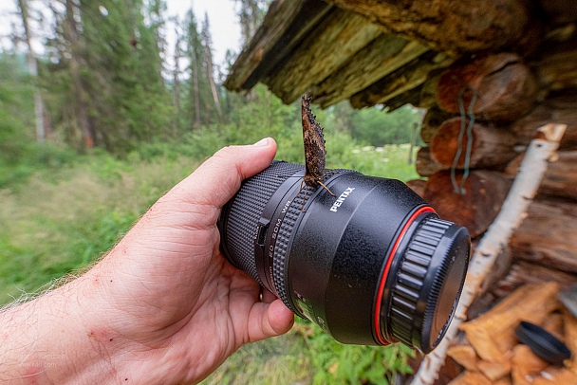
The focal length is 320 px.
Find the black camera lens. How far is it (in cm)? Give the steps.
Location: (349, 253)
Edges: (226, 206), (457, 297)
Size in the image = √((457 − 226)² + (297 − 206)²) = 248 px
Real size ≈ 11.9 cm
Depth = focal length × real size ÷ size in the image = 320 × 11.9 ÷ 248 = 15.4 cm
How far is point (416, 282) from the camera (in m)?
0.134
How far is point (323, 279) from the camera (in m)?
0.155
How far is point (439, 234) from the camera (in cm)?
14.0
